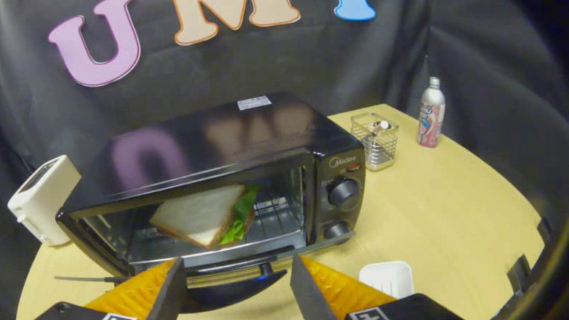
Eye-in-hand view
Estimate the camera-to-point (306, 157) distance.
About 213 millimeters
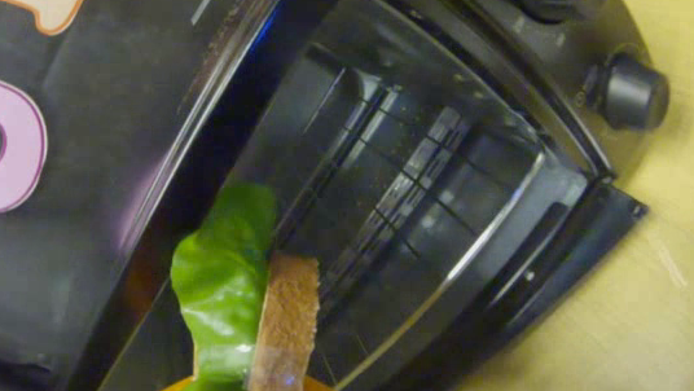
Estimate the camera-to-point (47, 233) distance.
About 577 millimeters
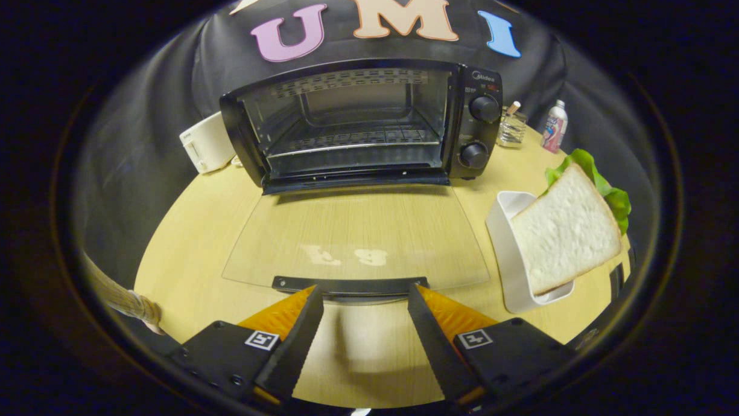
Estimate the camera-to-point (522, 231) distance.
About 178 millimeters
